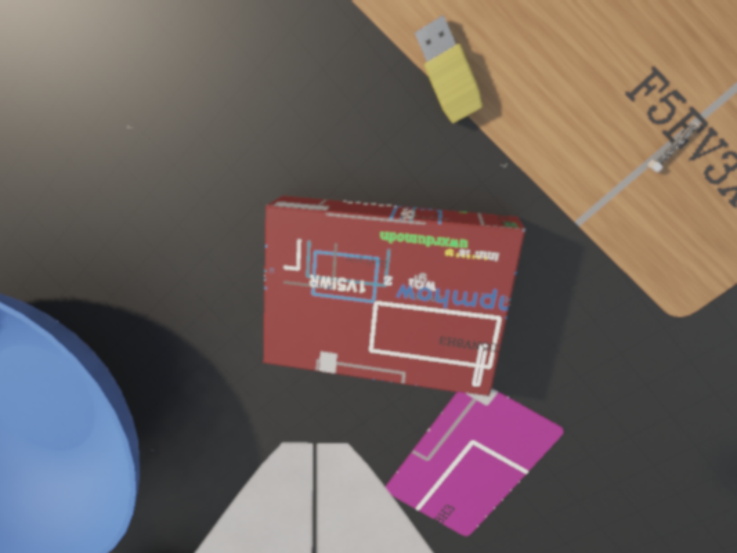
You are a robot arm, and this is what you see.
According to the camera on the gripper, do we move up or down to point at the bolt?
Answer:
Up.
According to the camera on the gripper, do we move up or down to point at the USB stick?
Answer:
Up.
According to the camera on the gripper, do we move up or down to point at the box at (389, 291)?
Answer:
Up.
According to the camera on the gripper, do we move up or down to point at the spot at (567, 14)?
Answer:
Up.
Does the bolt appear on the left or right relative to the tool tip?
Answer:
Right.
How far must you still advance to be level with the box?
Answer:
0.111 m.
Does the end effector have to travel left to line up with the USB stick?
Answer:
No.
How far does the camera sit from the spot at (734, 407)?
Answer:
0.242 m.
